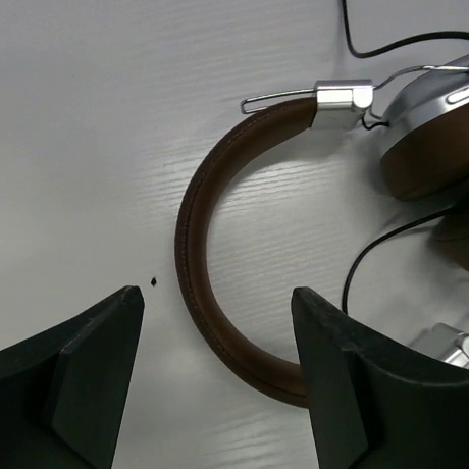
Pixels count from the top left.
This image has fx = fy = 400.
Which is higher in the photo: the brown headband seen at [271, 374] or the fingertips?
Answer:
The fingertips
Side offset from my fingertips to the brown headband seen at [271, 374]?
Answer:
Right by 1.0 inches
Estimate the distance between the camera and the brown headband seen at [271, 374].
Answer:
Roughly 7.3 inches
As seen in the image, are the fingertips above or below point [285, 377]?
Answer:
Above
